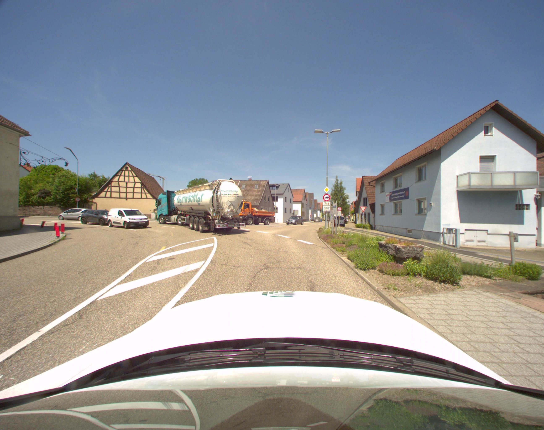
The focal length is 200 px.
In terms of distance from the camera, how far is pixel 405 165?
1750 centimetres

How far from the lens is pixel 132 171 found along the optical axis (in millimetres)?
31783

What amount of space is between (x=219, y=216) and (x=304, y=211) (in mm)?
59062

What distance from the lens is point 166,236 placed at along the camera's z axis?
13.3 meters

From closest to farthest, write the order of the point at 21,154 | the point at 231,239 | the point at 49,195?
the point at 231,239, the point at 21,154, the point at 49,195

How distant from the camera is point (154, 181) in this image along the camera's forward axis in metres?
42.7

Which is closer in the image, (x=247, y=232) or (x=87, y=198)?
(x=247, y=232)

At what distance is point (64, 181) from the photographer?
29.5 metres

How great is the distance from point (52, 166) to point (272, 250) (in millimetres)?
71680

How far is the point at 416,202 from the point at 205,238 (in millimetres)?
16554

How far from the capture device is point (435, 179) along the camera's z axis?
1431 centimetres

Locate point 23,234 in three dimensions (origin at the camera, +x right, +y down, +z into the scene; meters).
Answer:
(-16.15, 1.27, 13.01)

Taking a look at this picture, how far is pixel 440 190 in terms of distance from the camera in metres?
13.7

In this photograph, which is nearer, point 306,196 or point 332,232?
point 332,232

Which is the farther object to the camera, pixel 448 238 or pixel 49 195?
pixel 49 195

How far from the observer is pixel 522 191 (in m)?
13.1

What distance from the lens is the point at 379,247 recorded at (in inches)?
250

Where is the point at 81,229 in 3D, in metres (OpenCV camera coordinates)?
(-16.80, 1.33, 17.59)

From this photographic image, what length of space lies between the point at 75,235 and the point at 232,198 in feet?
35.0

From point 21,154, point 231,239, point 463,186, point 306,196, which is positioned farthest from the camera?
point 306,196

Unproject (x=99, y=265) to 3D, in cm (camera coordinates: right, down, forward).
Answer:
(-527, 153, 607)

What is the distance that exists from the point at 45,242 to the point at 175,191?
48.8 ft

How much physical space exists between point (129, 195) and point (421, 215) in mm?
37868
